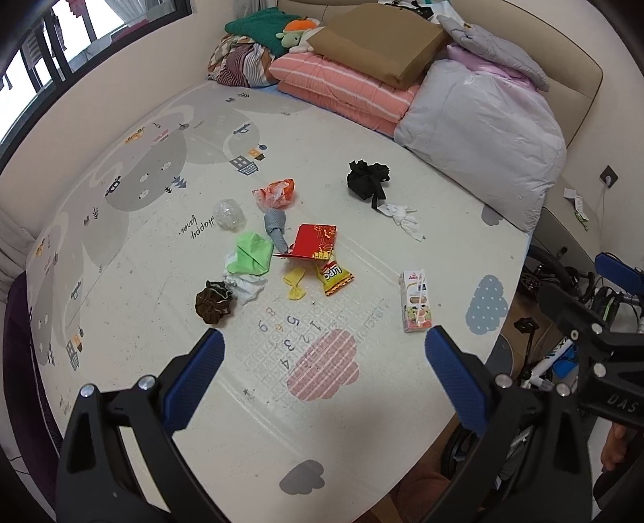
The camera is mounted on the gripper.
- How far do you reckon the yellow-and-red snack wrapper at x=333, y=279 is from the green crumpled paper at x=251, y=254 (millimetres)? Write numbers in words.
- One hundred eighty-five millimetres
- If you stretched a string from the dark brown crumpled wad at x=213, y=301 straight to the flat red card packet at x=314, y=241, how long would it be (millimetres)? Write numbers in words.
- Two hundred forty-eight millimetres
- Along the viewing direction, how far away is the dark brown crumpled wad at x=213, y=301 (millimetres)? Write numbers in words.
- Four hundred thirty-six millimetres
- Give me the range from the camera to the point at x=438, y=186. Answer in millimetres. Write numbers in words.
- Six hundred thirty-two millimetres
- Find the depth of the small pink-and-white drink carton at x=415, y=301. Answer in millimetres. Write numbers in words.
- Four hundred fifty-six millimetres
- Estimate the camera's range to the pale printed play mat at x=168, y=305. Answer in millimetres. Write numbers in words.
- Four hundred ninety millimetres
